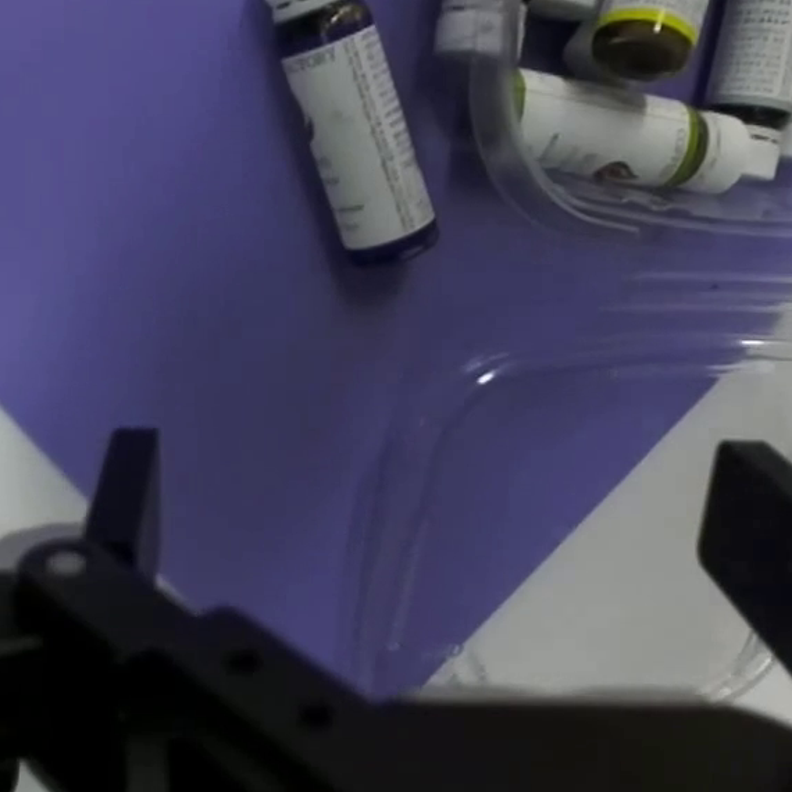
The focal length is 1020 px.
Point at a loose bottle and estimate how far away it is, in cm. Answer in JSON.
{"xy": [346, 107], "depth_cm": 23.9}
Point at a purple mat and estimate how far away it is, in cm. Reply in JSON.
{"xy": [20, 99], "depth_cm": 23.4}
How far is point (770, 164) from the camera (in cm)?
28.8
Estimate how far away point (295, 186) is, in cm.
26.4
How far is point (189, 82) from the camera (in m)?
0.248
